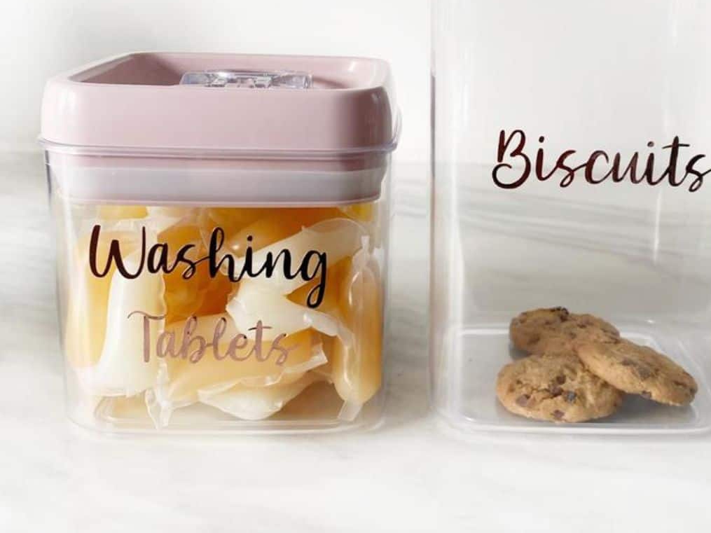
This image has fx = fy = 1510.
Can you estimate how long the pink lid on square container seen at (220, 129) is? Use a full sentence. From one end to the other, the pink lid on square container seen at (220, 129) is roughly 4.7 inches.
How far into the scene is the yellow detergent pod seen at (231, 367), counting from the camera? Use a full sentence. The yellow detergent pod seen at (231, 367) sits 20.5 inches from the camera.
How long does the washing tablet pod seen at (365, 337) measure from end to end? Use a full sentence. The object referred to as the washing tablet pod seen at (365, 337) is roughly 2.3 inches long.
Give me the range from the camera to the washing tablet pod seen at (365, 337). Use a full sentence. The camera is separated from the washing tablet pod seen at (365, 337) by 20.8 inches.
what depth is the pink lid on square container seen at (220, 129) at
Use a full sentence. From where the picture was taken, the pink lid on square container seen at (220, 129) is about 19.7 inches away.
